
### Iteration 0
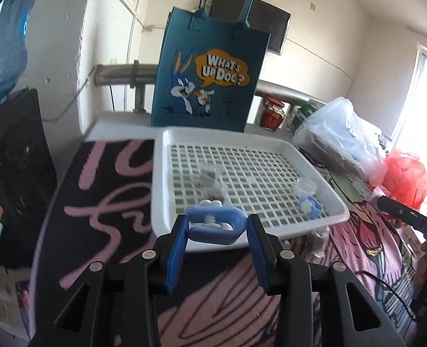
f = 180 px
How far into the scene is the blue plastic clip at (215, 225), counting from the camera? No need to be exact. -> 12 cm
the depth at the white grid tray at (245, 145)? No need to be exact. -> 40 cm

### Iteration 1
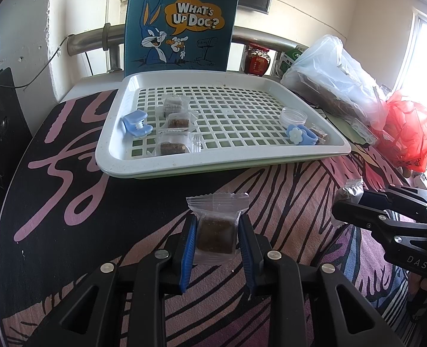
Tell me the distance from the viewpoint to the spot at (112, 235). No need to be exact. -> 12 cm
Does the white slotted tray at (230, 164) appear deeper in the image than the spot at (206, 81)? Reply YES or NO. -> NO
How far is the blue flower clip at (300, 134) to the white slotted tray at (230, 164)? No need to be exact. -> 12 cm

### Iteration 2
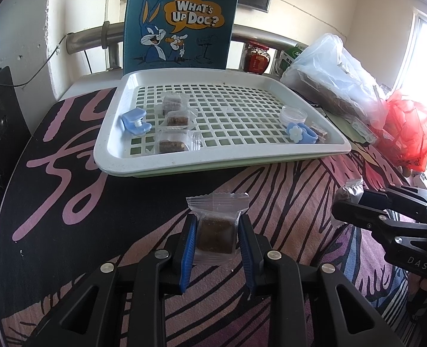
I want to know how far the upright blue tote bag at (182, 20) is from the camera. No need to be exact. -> 30 cm

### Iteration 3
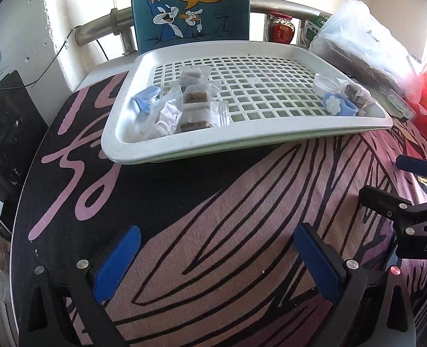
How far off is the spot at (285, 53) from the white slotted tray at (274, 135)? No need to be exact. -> 28 cm
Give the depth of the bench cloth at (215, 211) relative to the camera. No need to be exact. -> 12 cm
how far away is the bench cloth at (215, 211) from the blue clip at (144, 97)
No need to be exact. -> 12 cm
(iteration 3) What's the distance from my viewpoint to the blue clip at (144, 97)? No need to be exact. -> 15 cm
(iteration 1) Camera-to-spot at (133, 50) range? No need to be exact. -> 31 cm
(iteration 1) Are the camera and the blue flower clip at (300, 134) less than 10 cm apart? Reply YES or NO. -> NO
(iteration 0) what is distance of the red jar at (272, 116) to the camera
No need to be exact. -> 54 cm
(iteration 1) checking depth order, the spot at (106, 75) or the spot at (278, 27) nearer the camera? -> the spot at (106, 75)
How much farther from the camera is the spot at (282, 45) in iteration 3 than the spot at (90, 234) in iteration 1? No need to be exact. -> 15 cm
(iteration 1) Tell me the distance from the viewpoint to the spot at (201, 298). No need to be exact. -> 10 cm
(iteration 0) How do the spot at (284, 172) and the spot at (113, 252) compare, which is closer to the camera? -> the spot at (113, 252)
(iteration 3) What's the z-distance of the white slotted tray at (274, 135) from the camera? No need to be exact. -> 11 cm
